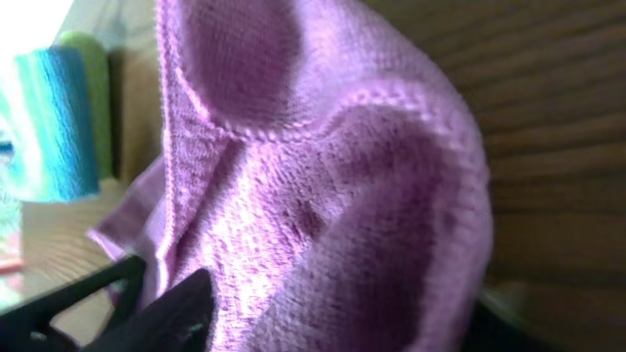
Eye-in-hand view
1. From the camera, how far is the surface at (584, 149)?
Options: 38 millimetres | 73 millimetres
73 millimetres
2. Give the depth of the surface at (531, 241) relative to the camera.
Options: 80 millimetres | 153 millimetres
80 millimetres
3. Which is closer to where the photo was taken from, the surface at (545, 334) or the surface at (63, 173)?
Options: the surface at (545, 334) | the surface at (63, 173)
the surface at (545, 334)
4. what is distance between the surface at (22, 165) and the surface at (545, 334)
Options: 113 millimetres | 764 millimetres | 214 millimetres | 405 millimetres
405 millimetres
